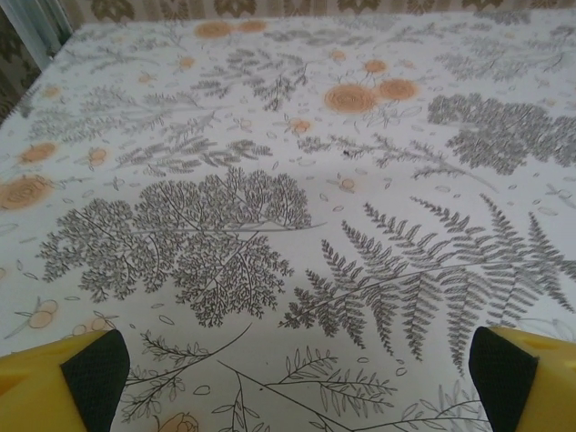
How far do you reckon the surface at (262, 126) is from the surface at (267, 383)? (in cm) No need to be exact. -> About 18 cm.
Find the distance between the surface at (120, 43) and the camera. (in cm) No need to be exact. -> About 36 cm.
In this photo, does the surface at (111, 178) lie less than 10 cm from the point the shot was taken from? -> No.
